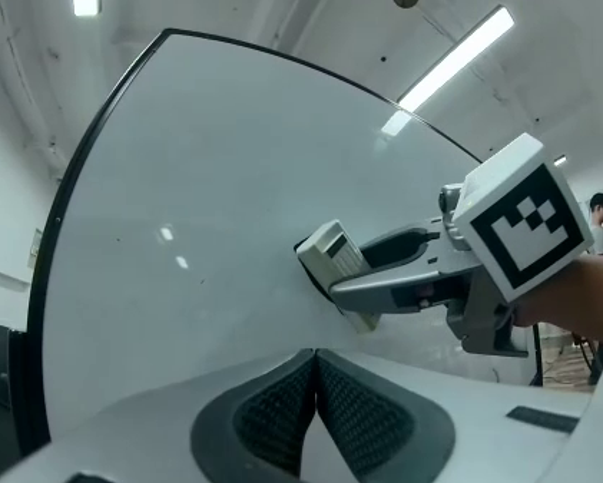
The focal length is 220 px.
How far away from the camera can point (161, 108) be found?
0.248m

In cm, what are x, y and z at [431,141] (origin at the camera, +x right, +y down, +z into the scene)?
(40.0, -31.3, 57.4)

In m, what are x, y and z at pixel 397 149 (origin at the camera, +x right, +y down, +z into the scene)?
(0.221, -0.215, 0.456)

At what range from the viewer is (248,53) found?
0.370 m

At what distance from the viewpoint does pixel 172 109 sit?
10.04 inches

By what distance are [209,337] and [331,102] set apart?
0.476m

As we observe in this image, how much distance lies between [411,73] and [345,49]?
31.22 inches

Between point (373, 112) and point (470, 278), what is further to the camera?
point (373, 112)

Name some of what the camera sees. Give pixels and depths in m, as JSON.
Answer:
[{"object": "whiteboard", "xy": [205, 199], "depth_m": 0.237}]

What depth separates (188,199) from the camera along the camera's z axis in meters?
0.228

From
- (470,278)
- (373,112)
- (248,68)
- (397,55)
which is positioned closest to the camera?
(470,278)

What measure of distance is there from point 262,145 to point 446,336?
44.8 cm

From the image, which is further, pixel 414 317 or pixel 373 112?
pixel 373 112

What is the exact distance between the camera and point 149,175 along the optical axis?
0.216 metres

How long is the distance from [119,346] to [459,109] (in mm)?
3550

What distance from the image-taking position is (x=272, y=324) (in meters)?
0.222

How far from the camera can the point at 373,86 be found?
206.4cm

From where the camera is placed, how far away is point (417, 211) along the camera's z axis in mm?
404
